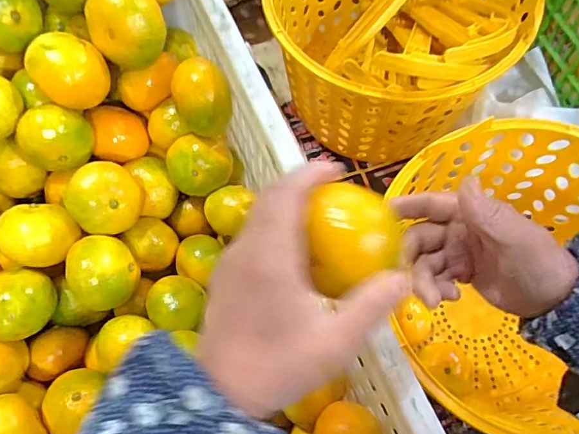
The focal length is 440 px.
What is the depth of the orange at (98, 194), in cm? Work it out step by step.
Opposite edges: (62, 198), (143, 198)
Physical size ≈ 7.7 cm
Size in pixels = 143 - 62 = 81 px
Distance from the camera = focal length · physical size / size in pixels = 440 · 7.7 / 81 = 41.8 cm
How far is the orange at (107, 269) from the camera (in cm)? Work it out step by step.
Opposite edges: (102, 235), (102, 311)
Physical size ≈ 7.0 cm
Size in pixels = 311 - 235 = 76 px
Distance from the camera = focal length · physical size / size in pixels = 440 · 7.0 / 76 = 40.5 cm
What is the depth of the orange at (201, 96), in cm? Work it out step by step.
Opposite edges: (201, 56), (201, 137)
Physical size ≈ 7.6 cm
Size in pixels = 137 - 56 = 81 px
Distance from the camera = focal length · physical size / size in pixels = 440 · 7.6 / 81 = 41.3 cm
